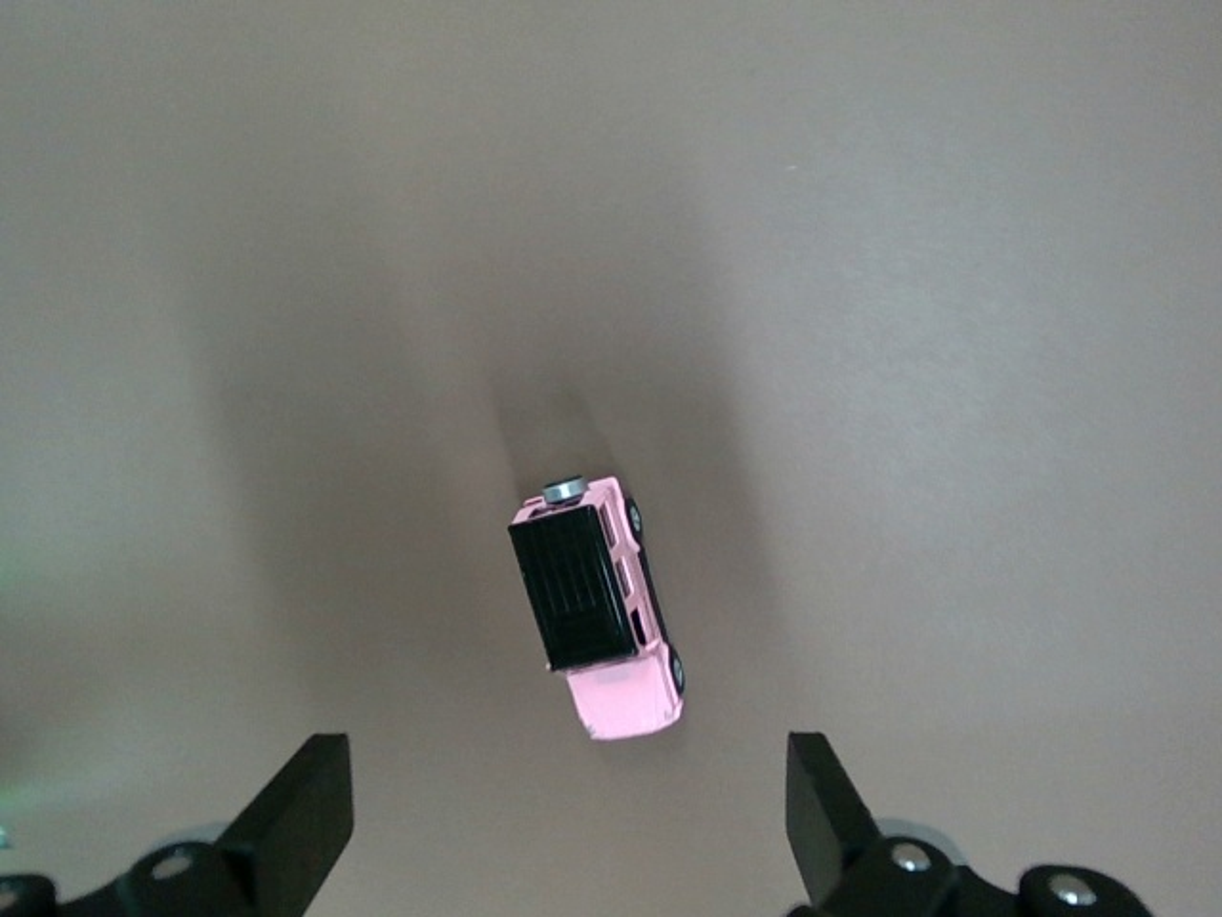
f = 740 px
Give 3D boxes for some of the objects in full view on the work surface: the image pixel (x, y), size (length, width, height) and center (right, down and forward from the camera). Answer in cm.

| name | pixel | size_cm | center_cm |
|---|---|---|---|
| pink toy car | [579, 549] | [12.6, 5.1, 5.0] | [-0.3, 7.1, 35.2] |

